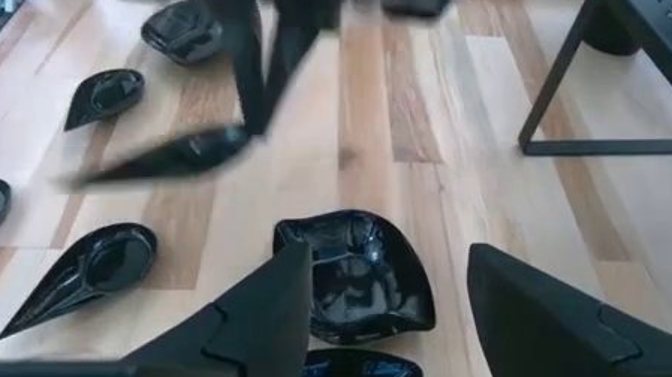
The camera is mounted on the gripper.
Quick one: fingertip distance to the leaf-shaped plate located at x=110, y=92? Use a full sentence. The leaf-shaped plate located at x=110, y=92 lies roughly 36.8 centimeters from the fingertips.
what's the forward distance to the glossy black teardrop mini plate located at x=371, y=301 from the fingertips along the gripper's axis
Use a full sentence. The gripper's remaining advance to be level with the glossy black teardrop mini plate located at x=371, y=301 is 14.1 centimeters.
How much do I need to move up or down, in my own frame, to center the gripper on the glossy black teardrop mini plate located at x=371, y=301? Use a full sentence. The up/down offset of the glossy black teardrop mini plate located at x=371, y=301 from the tool axis, in the gripper's frame, is 10.8 centimeters down.
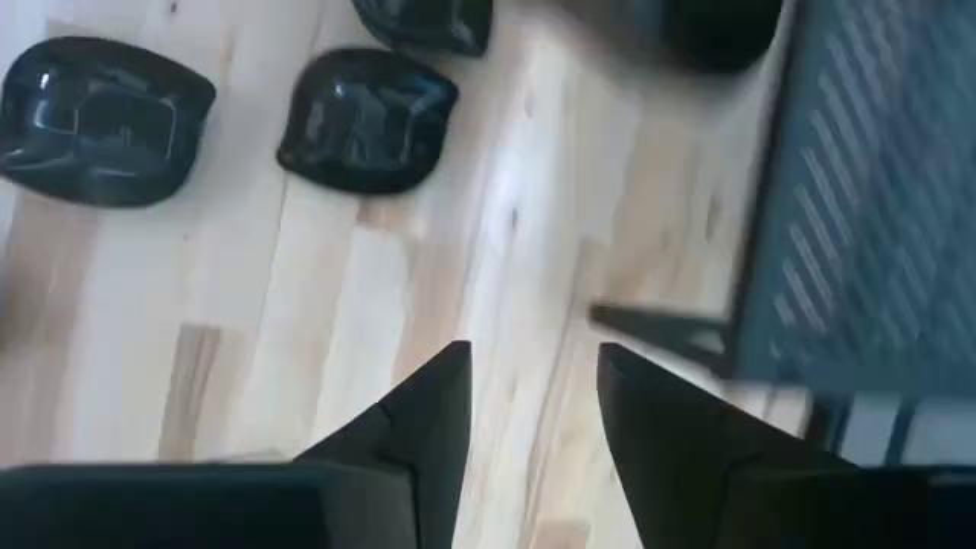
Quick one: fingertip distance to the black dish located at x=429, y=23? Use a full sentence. The black dish located at x=429, y=23 lies roughly 25.3 centimeters from the fingertips.
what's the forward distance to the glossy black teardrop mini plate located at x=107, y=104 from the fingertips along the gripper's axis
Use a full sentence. The gripper's remaining advance to be level with the glossy black teardrop mini plate located at x=107, y=104 is 17.8 centimeters.
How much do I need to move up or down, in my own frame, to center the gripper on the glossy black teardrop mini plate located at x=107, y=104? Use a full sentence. The up/down offset of the glossy black teardrop mini plate located at x=107, y=104 from the tool axis, in the gripper's frame, is 5.0 centimeters up.
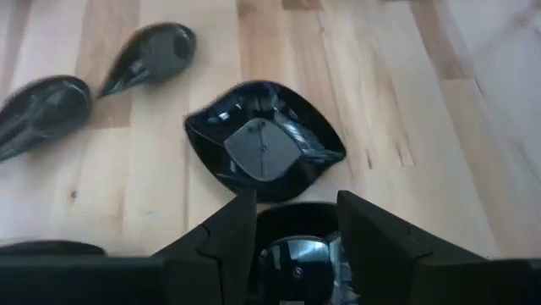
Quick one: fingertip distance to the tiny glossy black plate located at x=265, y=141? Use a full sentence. The tiny glossy black plate located at x=265, y=141 lies roughly 8.6 centimeters from the fingertips.
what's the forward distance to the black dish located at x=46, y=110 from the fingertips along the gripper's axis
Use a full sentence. The gripper's remaining advance to be level with the black dish located at x=46, y=110 is 9.9 centimeters.
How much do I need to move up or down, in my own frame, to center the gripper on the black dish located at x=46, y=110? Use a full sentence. The up/down offset of the black dish located at x=46, y=110 from the tool axis, in the gripper's frame, is 1.6 centimeters up.
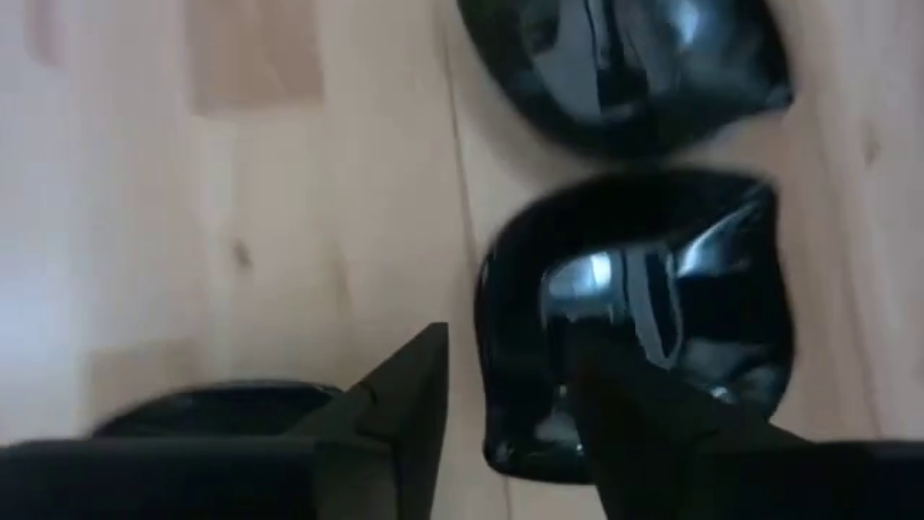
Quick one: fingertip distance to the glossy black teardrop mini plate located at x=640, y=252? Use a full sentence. The glossy black teardrop mini plate located at x=640, y=252 lies roughly 5.1 centimeters from the fingertips.
